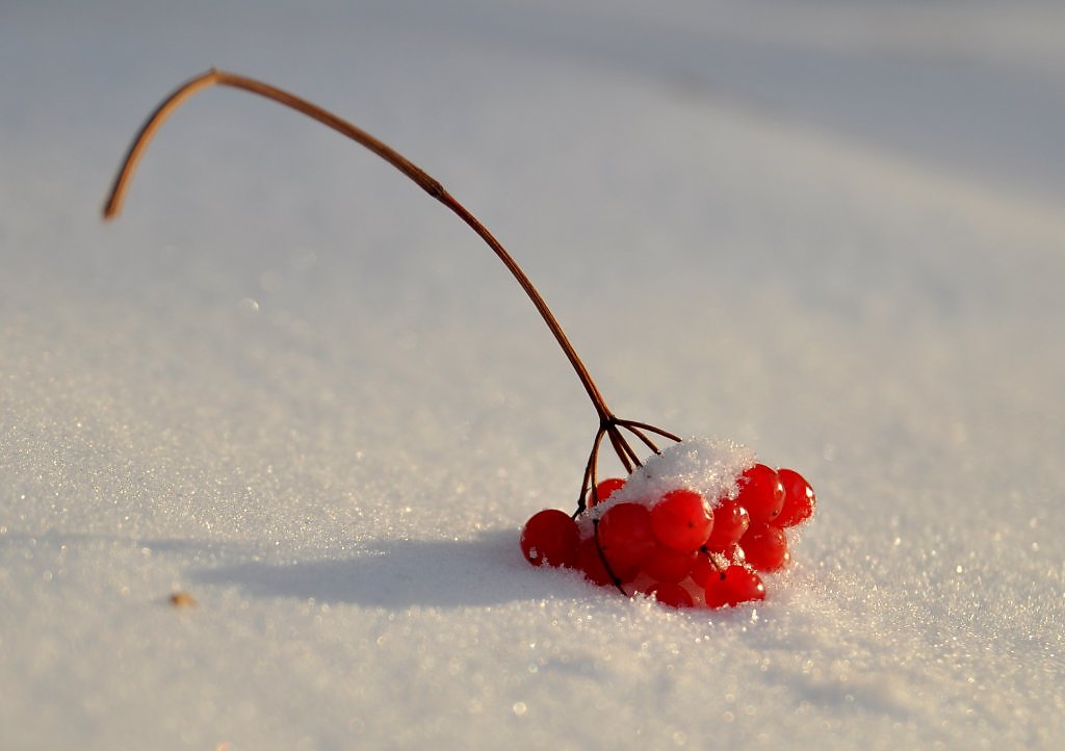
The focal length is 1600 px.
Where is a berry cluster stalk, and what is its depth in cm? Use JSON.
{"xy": [436, 191], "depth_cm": 24.0}
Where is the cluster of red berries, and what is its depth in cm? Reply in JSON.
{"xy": [678, 539], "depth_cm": 22.6}
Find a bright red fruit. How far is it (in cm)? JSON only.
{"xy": [681, 520], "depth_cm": 22.5}
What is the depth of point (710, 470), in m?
0.234
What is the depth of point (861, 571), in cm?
25.4
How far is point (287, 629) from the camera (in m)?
0.207
